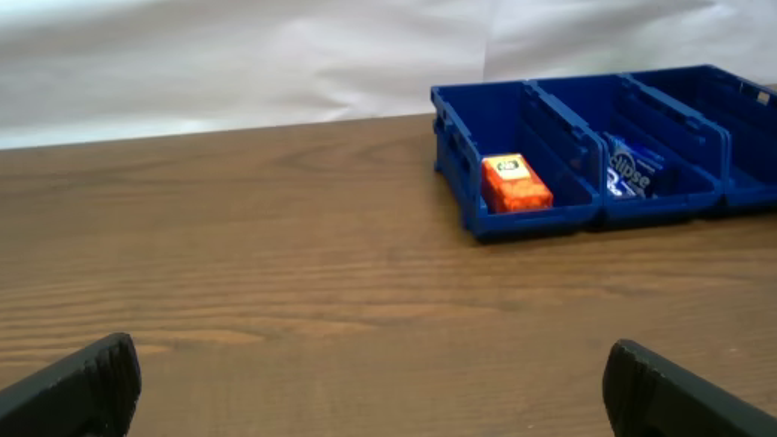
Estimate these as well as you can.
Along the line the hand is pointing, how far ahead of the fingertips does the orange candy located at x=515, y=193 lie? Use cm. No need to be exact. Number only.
28
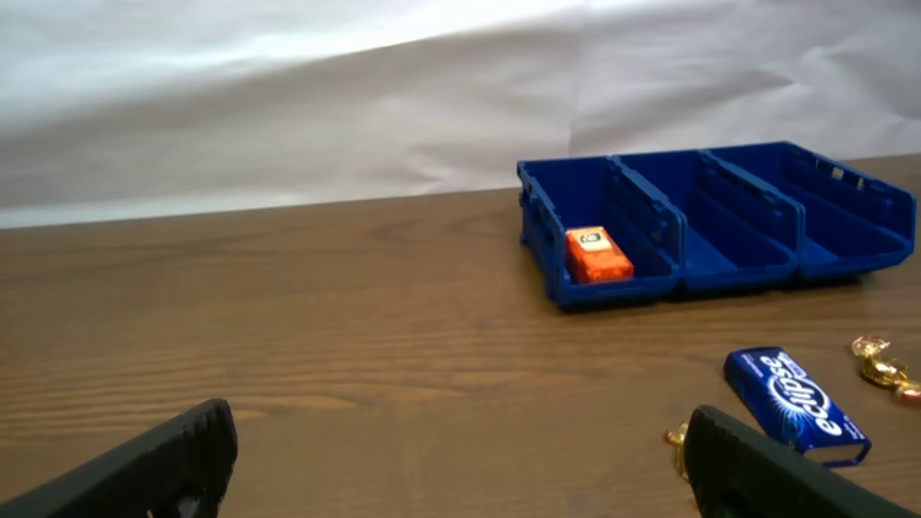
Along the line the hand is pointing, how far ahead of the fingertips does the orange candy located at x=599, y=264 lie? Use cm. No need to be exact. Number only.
28
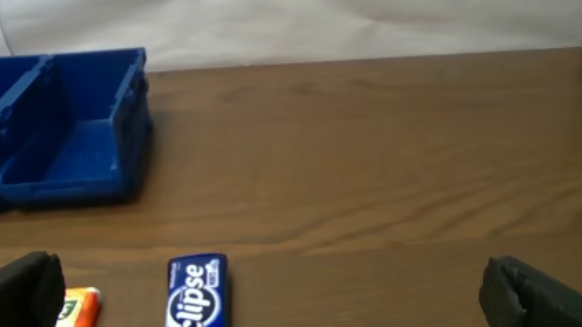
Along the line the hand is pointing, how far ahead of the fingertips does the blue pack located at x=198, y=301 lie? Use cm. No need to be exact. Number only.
11
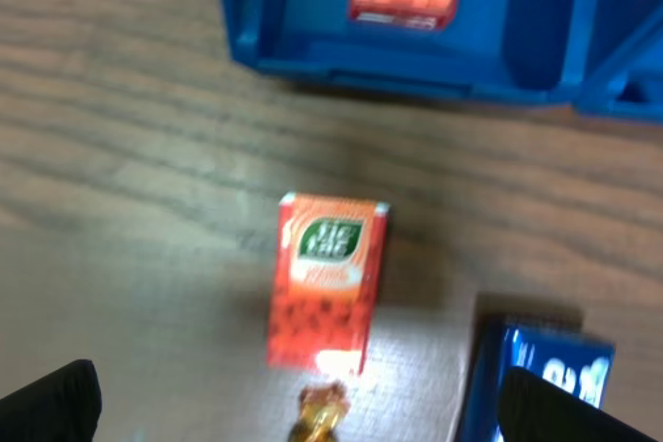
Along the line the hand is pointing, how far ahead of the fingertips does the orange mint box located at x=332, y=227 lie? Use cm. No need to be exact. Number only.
7
